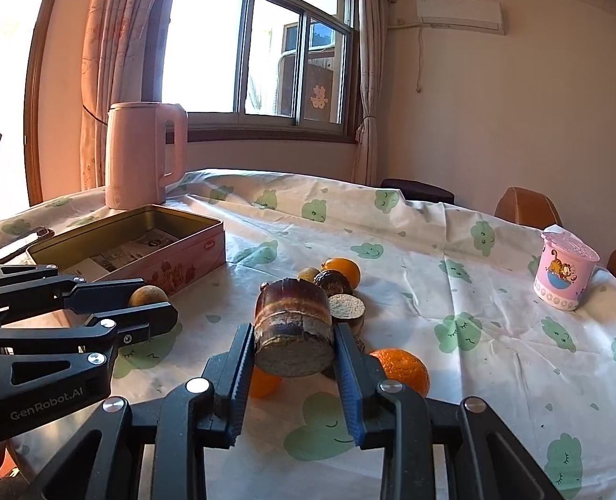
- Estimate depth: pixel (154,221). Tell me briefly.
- Pixel (154,221) appears at a camera distance of 36.8 cm.
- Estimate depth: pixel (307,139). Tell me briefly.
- Pixel (307,139) appears at a camera distance of 192.6 cm.
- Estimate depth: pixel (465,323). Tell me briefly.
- Pixel (465,323) appears at a camera distance of 23.7 cm.
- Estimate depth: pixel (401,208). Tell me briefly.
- Pixel (401,208) appears at a camera distance of 44.8 cm.
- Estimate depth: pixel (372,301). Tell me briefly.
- Pixel (372,301) appears at a camera distance of 27.0 cm.
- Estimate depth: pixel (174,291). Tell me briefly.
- Pixel (174,291) appears at a camera distance of 25.0 cm.
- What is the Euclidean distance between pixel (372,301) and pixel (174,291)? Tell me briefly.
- distance from pixel (372,301) to pixel (174,291) is roughly 19.1 cm
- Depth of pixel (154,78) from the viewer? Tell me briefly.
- Pixel (154,78) lies at roughly 98.9 cm from the camera.
